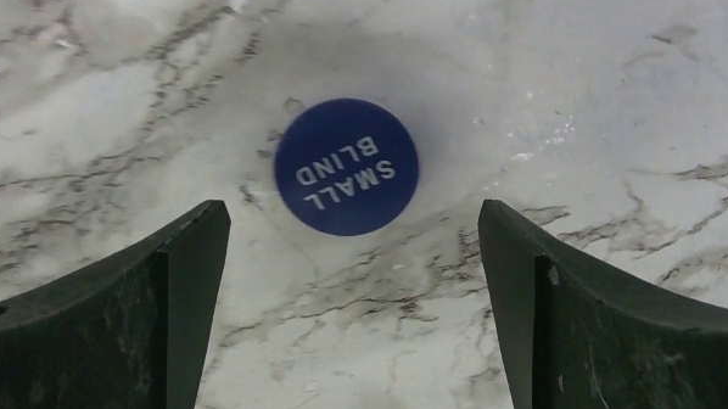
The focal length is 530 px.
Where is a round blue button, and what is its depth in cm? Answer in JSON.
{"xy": [347, 155], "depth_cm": 17.2}
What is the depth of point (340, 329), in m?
0.20
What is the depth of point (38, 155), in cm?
17.2
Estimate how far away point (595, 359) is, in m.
0.07
